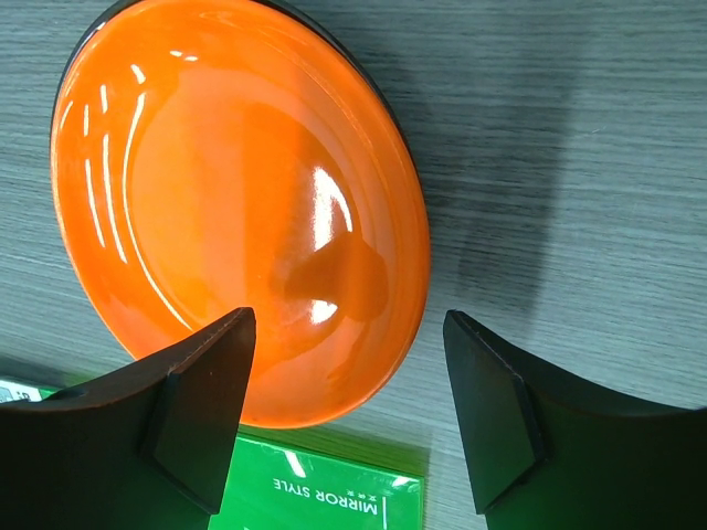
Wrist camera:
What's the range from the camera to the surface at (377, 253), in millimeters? The depth is 136 mm.
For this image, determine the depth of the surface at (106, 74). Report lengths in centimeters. The depth is 14.3 cm.
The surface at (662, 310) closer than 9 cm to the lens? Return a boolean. False
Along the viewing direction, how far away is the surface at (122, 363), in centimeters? I'd estimate 23.6 cm.
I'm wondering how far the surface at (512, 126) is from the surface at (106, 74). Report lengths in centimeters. approx 13.4 cm
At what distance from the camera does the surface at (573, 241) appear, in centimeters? Depth: 14.0 cm.
